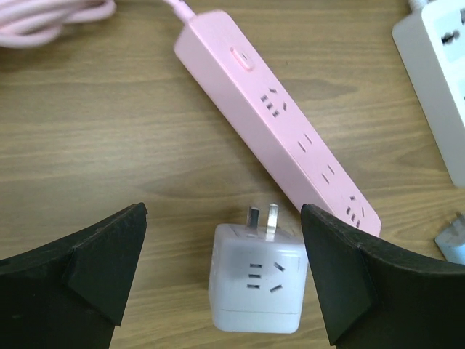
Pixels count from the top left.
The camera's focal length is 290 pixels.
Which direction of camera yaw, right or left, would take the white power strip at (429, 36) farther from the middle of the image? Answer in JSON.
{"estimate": "left"}

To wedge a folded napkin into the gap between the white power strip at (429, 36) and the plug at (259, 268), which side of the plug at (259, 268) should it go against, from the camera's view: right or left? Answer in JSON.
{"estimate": "right"}

